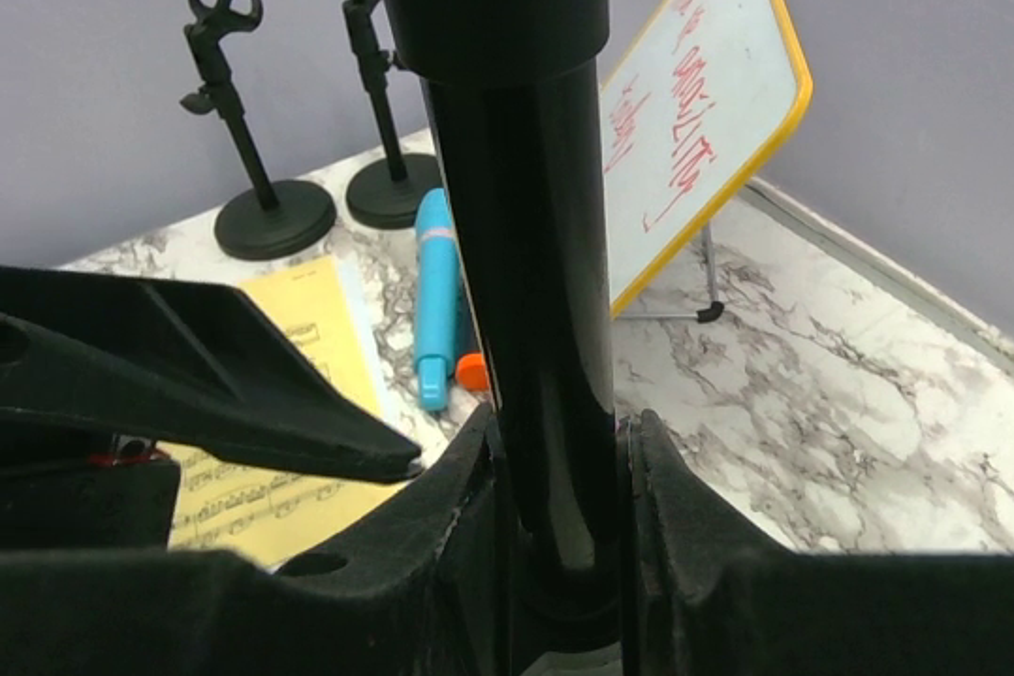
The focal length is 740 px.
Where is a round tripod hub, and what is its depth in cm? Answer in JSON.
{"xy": [253, 230], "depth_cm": 68.4}
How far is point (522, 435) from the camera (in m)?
0.11
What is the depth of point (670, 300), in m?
0.61
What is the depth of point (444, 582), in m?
0.08
